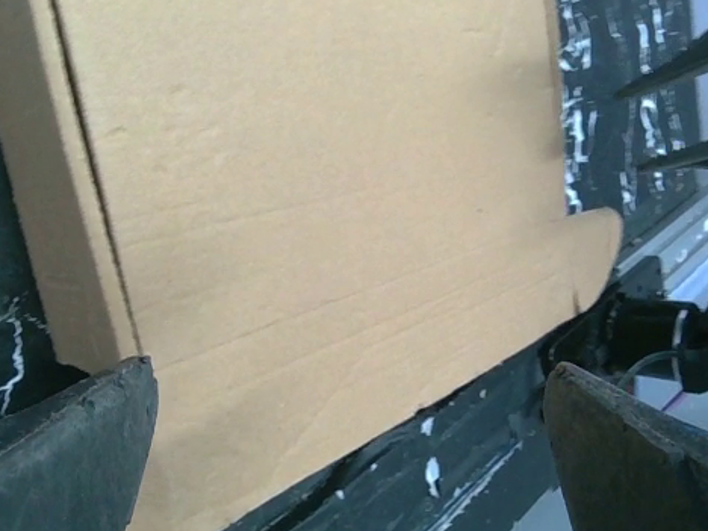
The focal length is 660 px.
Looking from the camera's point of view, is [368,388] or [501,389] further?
[501,389]

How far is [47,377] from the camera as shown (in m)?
0.235

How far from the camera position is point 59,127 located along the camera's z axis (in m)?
0.179

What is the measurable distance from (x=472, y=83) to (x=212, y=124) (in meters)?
0.139

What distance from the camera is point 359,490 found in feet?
1.151

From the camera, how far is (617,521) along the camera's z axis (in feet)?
0.347

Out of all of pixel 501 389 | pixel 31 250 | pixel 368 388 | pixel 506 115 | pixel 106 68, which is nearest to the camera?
pixel 106 68

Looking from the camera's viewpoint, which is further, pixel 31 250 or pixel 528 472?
pixel 528 472

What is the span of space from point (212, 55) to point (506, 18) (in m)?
0.167

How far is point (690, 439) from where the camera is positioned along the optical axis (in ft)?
0.313

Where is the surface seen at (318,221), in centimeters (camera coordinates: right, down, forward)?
(-1.3, -1.6, 23.8)

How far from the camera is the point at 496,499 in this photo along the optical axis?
0.433 m

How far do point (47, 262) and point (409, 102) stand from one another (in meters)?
0.150

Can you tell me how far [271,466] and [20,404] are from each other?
0.091 m

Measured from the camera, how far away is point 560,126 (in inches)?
13.87

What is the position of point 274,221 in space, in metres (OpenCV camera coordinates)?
(-0.027, -0.015, 0.225)

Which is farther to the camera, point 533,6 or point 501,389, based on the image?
point 501,389

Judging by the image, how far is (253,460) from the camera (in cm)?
22.0

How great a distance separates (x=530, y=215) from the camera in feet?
1.100

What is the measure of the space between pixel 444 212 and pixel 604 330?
281 mm

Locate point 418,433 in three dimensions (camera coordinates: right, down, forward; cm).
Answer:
(3.8, 10.0, 38.4)

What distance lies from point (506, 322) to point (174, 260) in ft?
0.597

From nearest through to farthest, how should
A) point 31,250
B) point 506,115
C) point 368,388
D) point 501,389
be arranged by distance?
point 31,250
point 368,388
point 506,115
point 501,389
